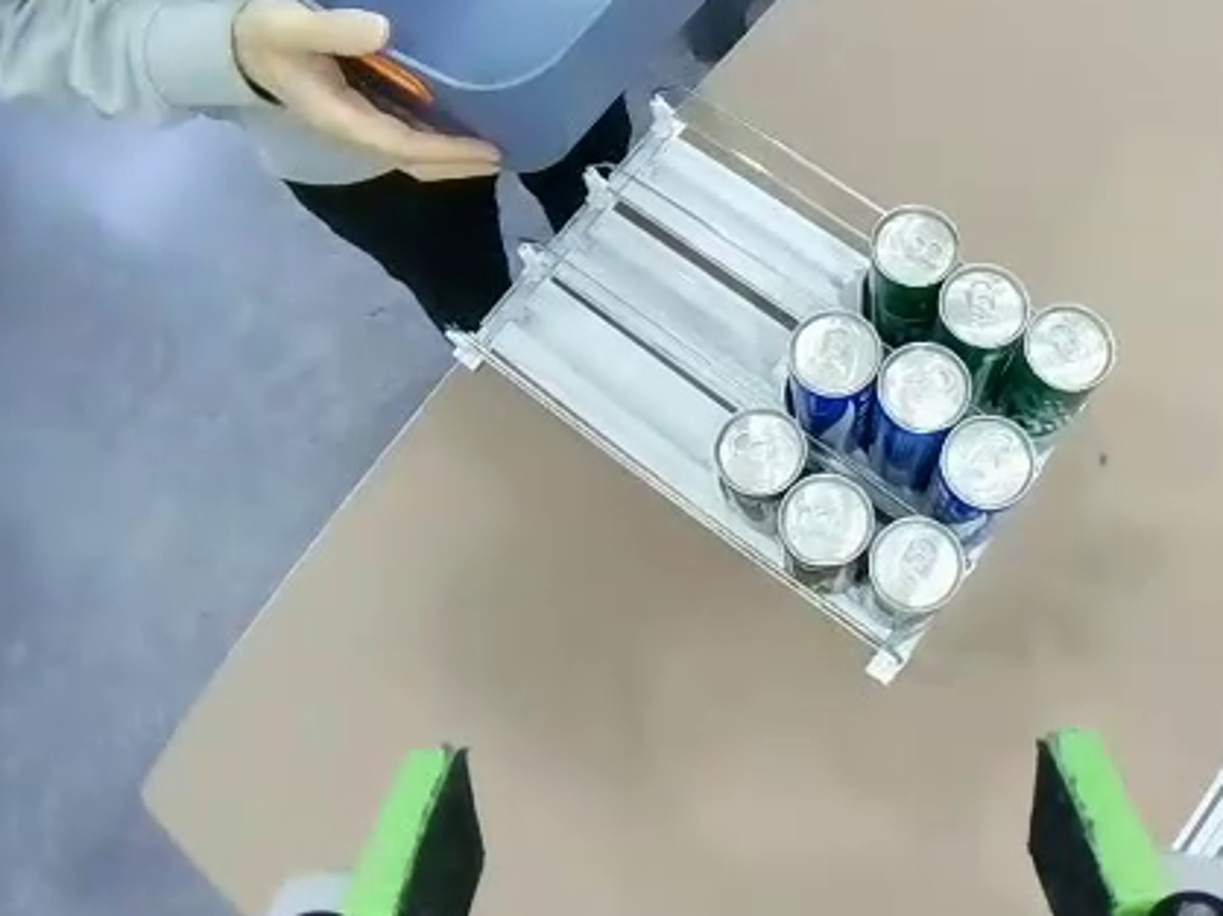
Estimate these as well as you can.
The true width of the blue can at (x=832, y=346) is 5 cm.
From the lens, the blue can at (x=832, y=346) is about 57 cm away.
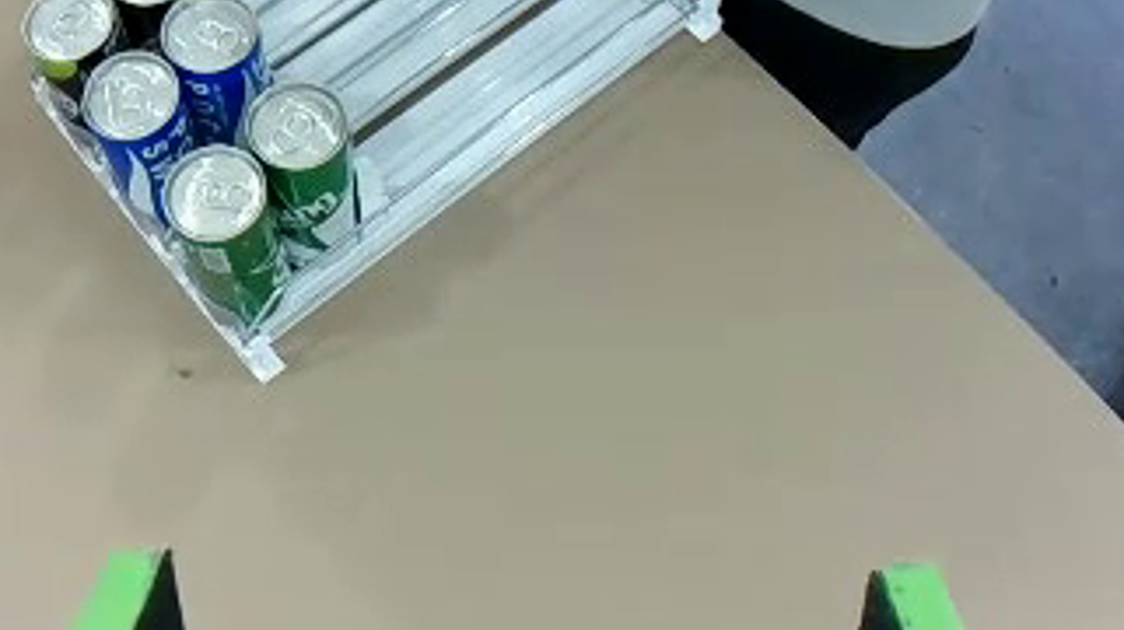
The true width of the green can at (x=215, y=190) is 5 cm.
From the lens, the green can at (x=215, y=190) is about 61 cm away.
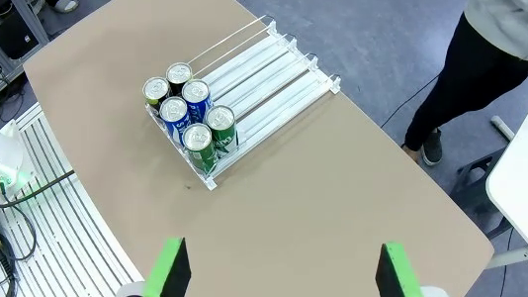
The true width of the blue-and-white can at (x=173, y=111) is 5 cm.
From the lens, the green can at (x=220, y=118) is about 62 cm away.
